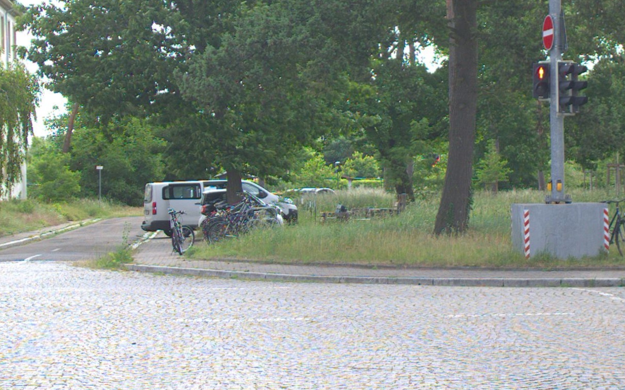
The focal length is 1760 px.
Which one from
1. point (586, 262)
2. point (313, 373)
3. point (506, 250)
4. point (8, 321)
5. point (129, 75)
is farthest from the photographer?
point (129, 75)

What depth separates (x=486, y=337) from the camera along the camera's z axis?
57.1 feet

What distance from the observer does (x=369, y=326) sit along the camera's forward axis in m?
18.9

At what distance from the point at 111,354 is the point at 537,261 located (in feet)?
48.3

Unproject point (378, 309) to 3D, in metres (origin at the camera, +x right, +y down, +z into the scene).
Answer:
(0.78, 1.35, 20.93)

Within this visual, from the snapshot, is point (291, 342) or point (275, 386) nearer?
point (275, 386)

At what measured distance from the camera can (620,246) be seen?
2947 centimetres

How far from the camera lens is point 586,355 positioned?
1557 cm

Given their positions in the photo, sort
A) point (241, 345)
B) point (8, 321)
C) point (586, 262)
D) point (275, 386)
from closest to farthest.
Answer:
point (275, 386) → point (241, 345) → point (8, 321) → point (586, 262)

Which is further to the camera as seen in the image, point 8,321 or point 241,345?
point 8,321

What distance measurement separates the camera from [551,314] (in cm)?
1983

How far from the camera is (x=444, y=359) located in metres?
15.3

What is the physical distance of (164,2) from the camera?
1842 inches

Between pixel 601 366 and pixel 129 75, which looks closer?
pixel 601 366

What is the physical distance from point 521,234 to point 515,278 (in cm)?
897

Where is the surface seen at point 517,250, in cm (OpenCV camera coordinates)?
(355, 96, 3068)

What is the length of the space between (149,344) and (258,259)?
17.0m

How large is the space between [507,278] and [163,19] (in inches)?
824

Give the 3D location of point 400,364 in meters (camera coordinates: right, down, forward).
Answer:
(0.73, 1.41, 14.78)

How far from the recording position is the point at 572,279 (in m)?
27.2

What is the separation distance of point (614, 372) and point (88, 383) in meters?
4.19

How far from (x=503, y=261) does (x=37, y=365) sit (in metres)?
15.9

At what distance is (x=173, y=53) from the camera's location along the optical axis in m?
48.4
